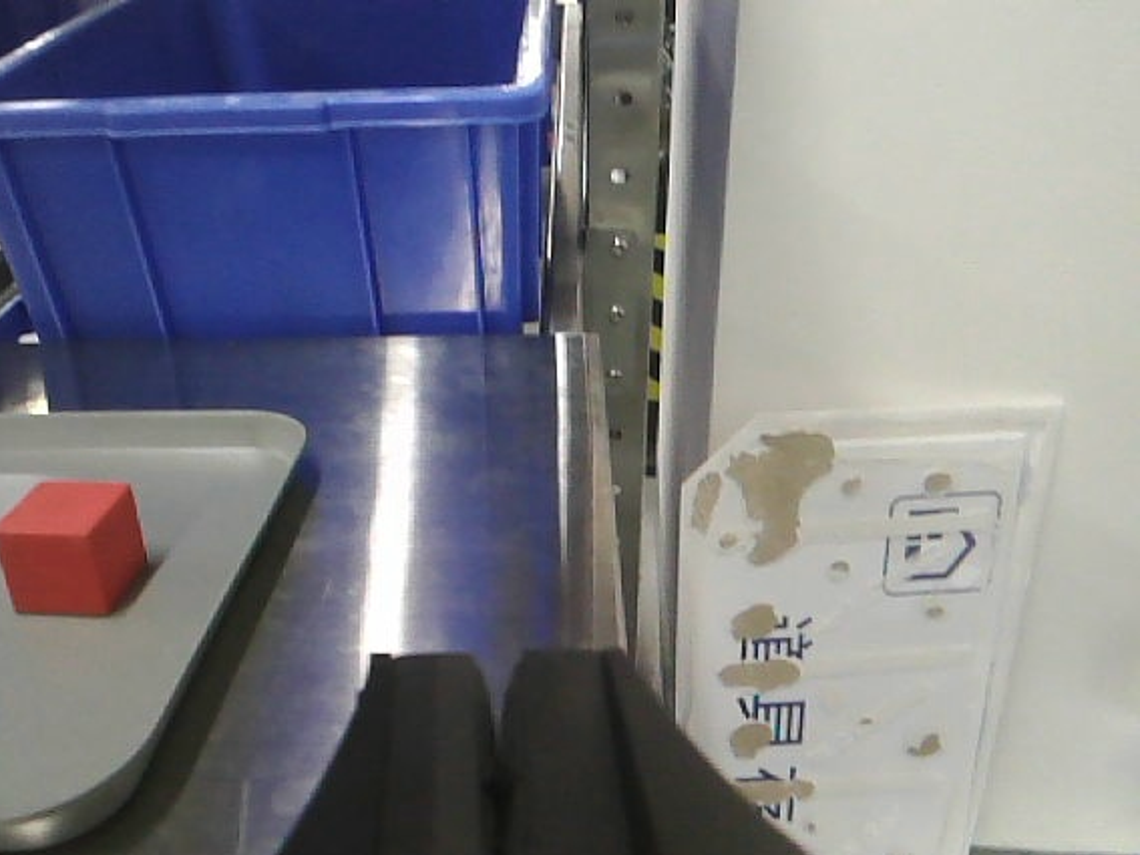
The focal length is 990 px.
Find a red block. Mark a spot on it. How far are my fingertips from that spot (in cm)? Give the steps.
Where the fingertips would meet: at (498, 691), depth ≈ 12.0 cm
Red block: at (71, 546), depth ≈ 34.2 cm
Forward = object depth - fingertip depth = 34.2 - 12.0 = 22.2 cm
Right of the fingertips ≈ -14.6 cm
Down from the fingertips ≈ 0.5 cm
Total distance = √(forward² + right² + down²) = √(22.2² + (-14.6)² + 0.5²) = 26.6 cm
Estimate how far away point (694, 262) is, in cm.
80.7
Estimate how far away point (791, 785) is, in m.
1.01
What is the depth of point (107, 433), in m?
0.47
